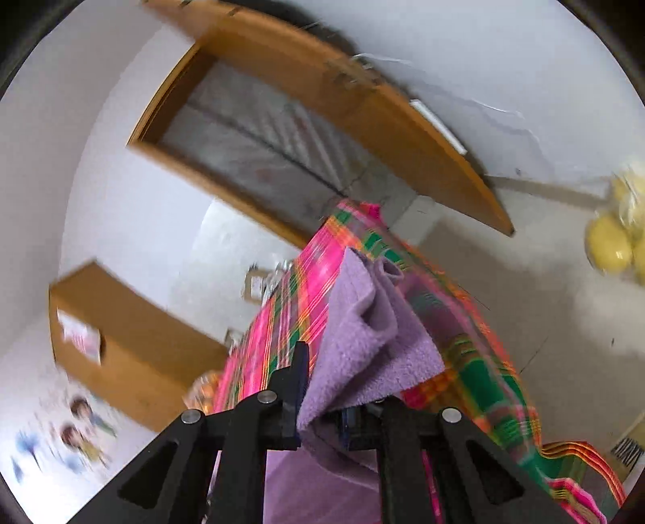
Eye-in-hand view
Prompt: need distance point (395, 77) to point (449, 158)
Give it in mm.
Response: 379

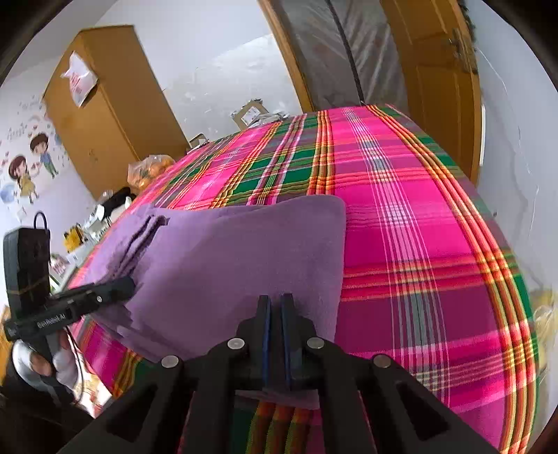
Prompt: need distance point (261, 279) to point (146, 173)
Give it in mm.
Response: 1090

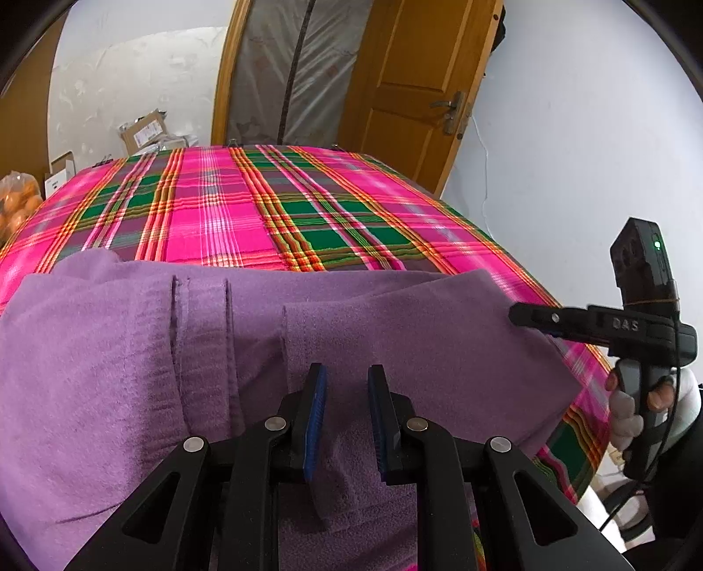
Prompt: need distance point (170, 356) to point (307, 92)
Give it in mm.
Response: 1795

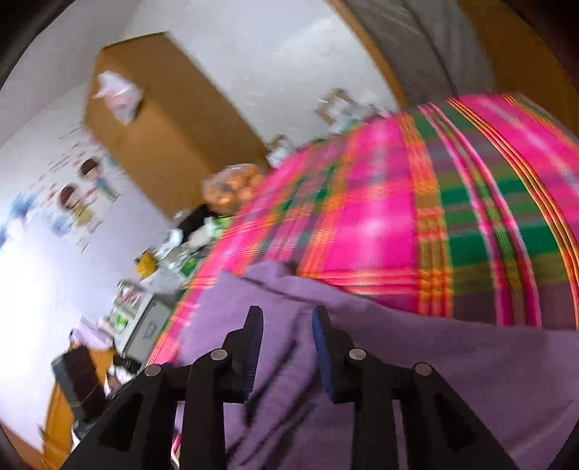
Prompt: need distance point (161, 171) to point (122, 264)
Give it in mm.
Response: 748

